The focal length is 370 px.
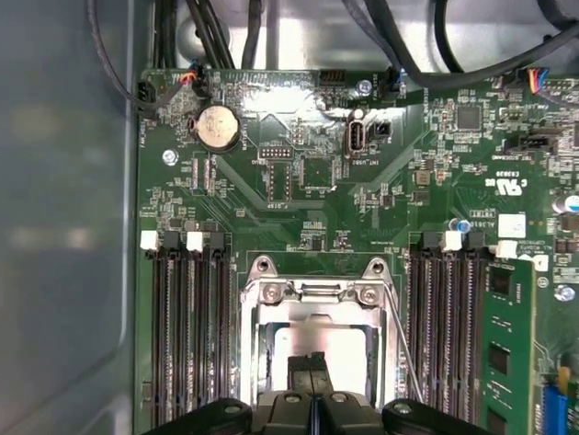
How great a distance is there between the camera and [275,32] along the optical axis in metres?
0.195

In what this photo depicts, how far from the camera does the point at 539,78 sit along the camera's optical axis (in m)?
0.161

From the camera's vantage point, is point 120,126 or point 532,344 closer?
point 532,344

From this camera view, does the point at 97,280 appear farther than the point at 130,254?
No

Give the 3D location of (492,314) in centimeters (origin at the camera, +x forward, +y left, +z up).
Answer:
(16.6, -9.3, -4.4)

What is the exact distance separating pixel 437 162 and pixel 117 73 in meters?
0.155

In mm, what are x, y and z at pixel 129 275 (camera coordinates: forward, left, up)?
(172, 76, -28)

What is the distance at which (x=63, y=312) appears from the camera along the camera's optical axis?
126 mm

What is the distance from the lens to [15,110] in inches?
4.04

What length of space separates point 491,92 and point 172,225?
170 millimetres

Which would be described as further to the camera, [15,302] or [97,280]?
[97,280]

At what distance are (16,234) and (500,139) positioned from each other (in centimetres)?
20.3

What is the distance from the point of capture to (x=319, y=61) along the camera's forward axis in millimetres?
193

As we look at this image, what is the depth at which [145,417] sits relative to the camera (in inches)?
6.90

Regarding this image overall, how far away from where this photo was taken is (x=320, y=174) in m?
0.179

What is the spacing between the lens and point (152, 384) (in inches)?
6.90

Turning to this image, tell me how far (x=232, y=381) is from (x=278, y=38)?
177mm

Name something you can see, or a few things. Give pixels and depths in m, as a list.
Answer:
- silvery cpu cover [316, 295]: 0.172 m
- memory stick [508, 347]: 0.156 m
- pale cpu [339, 342]: 0.170 m
